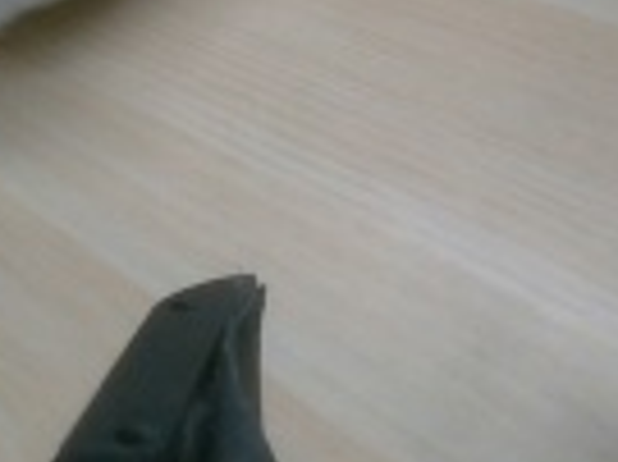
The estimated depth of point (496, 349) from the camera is 139 mm.
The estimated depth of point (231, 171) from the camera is 179 mm.
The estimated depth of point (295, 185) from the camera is 172 mm.
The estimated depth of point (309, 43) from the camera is 189 mm.
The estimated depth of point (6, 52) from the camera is 227 mm.
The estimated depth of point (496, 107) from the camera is 163 mm.
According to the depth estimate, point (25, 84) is 218 mm from the camera.
